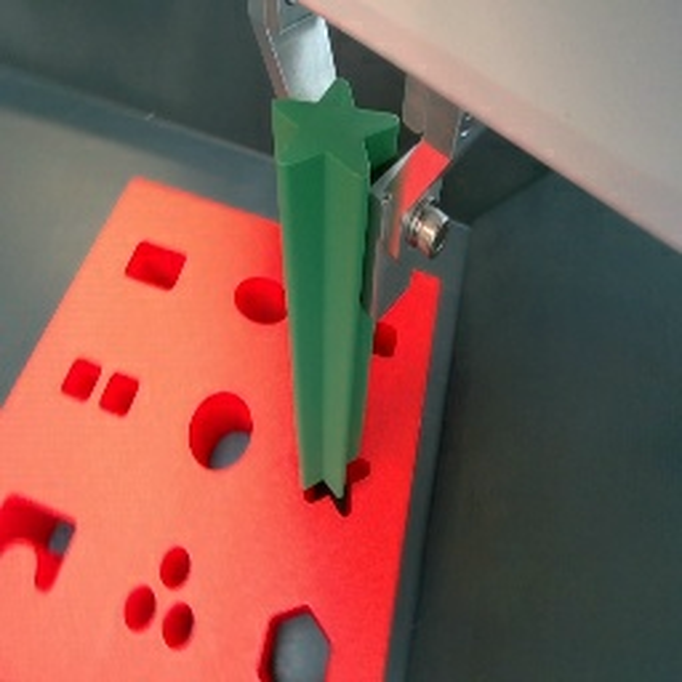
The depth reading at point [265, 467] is 22.6 centimetres.
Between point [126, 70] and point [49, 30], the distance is 7.7 centimetres.
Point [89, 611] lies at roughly 19.6 centimetres from the camera.
